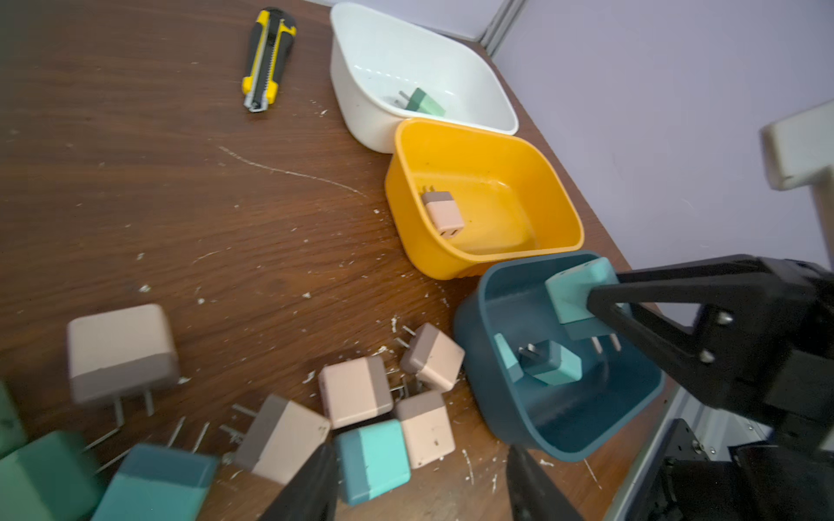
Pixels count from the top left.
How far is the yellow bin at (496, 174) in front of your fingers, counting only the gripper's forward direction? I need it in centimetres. 38.6 cm
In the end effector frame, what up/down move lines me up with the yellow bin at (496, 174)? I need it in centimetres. 2.7 cm up
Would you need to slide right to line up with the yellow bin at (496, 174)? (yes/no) yes
